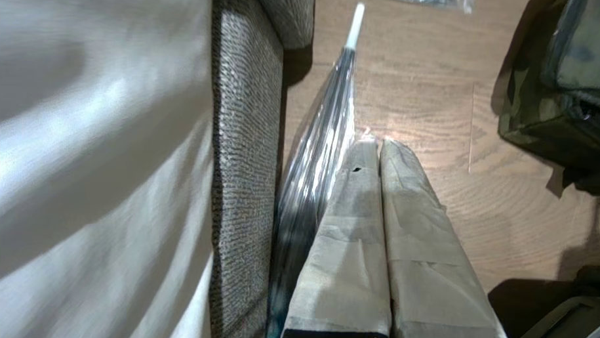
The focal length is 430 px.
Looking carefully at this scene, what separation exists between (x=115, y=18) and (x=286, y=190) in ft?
1.395

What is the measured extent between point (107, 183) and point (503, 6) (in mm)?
612

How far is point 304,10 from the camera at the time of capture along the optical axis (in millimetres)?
420

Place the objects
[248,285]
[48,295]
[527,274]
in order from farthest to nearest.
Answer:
[527,274]
[248,285]
[48,295]

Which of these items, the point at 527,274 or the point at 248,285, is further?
the point at 527,274

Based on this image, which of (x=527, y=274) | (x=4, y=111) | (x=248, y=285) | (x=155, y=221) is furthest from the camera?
(x=527, y=274)

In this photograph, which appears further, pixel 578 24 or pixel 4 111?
pixel 578 24

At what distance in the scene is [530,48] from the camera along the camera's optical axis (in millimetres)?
540

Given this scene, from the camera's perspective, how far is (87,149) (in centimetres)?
14.9

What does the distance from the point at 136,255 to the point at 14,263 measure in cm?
6.1

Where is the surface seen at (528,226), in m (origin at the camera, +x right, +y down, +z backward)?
(0.323, 0.083, -0.579)

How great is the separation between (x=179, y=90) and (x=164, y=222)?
0.221ft

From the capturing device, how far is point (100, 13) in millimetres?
157

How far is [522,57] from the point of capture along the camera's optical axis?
560 mm

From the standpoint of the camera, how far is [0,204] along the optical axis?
0.113 m

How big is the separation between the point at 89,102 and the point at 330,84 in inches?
18.59

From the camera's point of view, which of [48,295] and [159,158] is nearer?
[48,295]

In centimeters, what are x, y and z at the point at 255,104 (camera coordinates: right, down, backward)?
(-3.8, -5.5, -36.9)

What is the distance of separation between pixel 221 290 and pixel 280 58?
0.898ft

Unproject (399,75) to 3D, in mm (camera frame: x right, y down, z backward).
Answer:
(142, -134, -606)

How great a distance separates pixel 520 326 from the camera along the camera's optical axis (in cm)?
57.6

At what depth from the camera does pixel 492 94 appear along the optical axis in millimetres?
592

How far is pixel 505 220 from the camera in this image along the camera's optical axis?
22.93 inches
